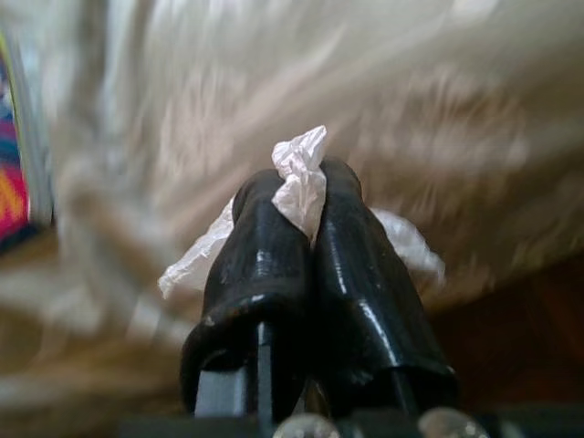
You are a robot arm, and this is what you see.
Distance from camera to pixel x=221, y=88: does it exceed 5 in? Yes or no?
=> Yes.
What's the distance to pixel x=340, y=119 from the camera position? No need to be exact. Reply in plain English.
=> About 7 in.
I'd like the distance from the camera to pixel x=536, y=126. No need to be exact. Reply in plain English.
=> 7 in.
